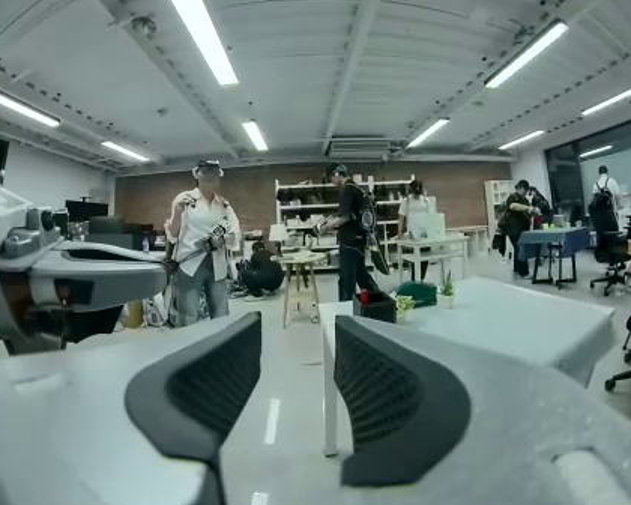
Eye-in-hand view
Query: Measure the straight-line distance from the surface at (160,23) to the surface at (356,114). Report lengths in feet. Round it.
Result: 10 feet
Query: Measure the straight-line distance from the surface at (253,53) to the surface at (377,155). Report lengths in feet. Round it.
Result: 11 feet
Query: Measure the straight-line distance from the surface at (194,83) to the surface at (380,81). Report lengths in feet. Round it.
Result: 8 feet
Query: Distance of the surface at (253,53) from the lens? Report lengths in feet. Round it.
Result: 6 feet
